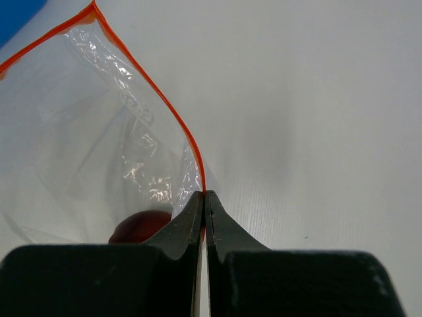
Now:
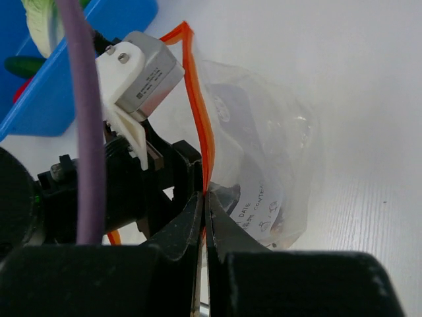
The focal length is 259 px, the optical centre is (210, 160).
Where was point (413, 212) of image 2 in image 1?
[329, 244]
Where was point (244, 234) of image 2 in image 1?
on the gripper
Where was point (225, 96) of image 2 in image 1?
[141, 122]
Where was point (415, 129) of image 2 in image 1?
[329, 165]
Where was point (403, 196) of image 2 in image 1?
[321, 229]
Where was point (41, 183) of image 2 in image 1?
moved
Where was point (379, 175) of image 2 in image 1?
[301, 210]
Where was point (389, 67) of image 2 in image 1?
[306, 103]
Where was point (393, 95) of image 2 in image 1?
[311, 131]
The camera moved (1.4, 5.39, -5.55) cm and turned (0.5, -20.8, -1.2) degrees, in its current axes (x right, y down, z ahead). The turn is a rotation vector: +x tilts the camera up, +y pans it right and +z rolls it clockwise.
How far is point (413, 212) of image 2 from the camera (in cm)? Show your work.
Match in image 1: (329, 244)
Lens distortion: small
With the camera's turn undone = (329, 244) rotated by (-0.5, 20.8, 1.2) degrees = (471, 276)
Disparity in y = 276 - 212 = 64 px
Pixels from centre = 276 - 160 = 116 px
Depth = (focal length * move down - pixels from centre * move ahead) / disparity = (259 * 5.39 - 116 * (-5.55)) / 64 = (1396.01 - (-643.8)) / 64 = 2039.81 / 64 = 31.9 cm
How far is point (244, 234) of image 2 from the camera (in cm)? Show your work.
Match in image 1: it moves with the camera, so can't triangulate
Estimated depth ~ 8.6 cm
